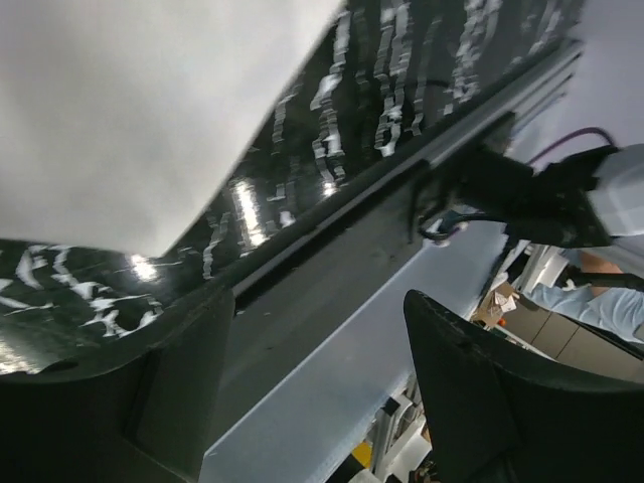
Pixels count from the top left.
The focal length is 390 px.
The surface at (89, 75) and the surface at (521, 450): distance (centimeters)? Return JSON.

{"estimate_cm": 15.1}

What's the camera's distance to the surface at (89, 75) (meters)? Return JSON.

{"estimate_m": 0.124}

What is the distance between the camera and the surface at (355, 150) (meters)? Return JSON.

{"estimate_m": 0.273}

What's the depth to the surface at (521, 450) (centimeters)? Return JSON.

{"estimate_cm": 6.4}

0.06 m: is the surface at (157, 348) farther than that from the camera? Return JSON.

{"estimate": true}

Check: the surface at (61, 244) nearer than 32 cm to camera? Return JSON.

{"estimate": true}

